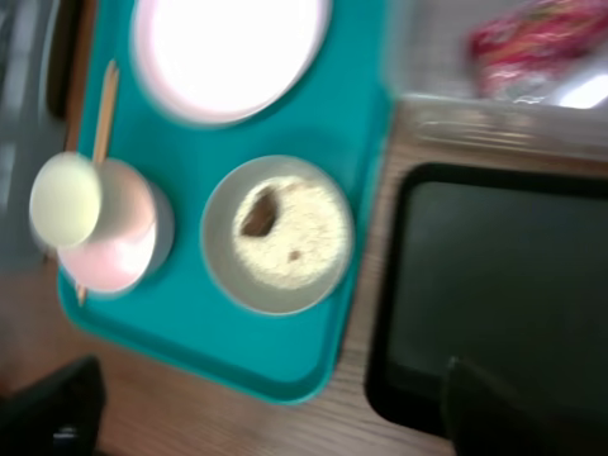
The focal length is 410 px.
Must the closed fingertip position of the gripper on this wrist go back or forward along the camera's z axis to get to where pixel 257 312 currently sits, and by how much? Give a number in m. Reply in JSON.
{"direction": "forward", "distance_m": 0.239}

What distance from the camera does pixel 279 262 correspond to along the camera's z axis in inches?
13.35

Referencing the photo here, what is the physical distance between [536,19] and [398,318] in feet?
0.743

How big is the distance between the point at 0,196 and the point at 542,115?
46.9cm

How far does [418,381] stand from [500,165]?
17.6 centimetres

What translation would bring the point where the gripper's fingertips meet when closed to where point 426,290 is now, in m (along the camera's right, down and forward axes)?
(0.101, 0.014, 0.231)

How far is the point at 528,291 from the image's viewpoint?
0.304m

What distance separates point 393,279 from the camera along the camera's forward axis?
0.332 metres

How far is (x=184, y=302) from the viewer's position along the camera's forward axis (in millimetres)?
390

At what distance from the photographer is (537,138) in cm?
29.9

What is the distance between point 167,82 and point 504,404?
38.1cm

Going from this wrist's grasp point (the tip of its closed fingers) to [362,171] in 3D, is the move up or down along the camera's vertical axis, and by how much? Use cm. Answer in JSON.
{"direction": "up", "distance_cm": 8.0}

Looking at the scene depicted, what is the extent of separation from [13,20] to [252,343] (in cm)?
37.4

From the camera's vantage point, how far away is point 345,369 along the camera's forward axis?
346mm

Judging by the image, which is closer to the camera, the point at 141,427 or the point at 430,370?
the point at 430,370

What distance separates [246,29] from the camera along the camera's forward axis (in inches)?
14.14

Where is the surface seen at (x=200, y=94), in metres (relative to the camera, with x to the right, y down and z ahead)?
(-0.095, -0.123, 0.371)

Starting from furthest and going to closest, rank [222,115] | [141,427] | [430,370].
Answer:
[141,427]
[222,115]
[430,370]

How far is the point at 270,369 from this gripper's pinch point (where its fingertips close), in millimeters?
285

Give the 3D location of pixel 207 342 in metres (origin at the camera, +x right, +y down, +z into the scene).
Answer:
(-0.092, 0.108, 0.383)

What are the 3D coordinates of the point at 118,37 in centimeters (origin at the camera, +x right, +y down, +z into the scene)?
(-19.0, -19.5, 40.4)

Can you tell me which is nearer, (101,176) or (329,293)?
(101,176)

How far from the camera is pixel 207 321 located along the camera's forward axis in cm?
38.2

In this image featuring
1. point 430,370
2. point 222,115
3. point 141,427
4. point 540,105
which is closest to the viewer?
point 540,105

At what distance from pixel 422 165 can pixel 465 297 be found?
0.104 metres

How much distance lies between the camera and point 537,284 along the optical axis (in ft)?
0.993

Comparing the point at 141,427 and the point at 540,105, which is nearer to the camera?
the point at 540,105
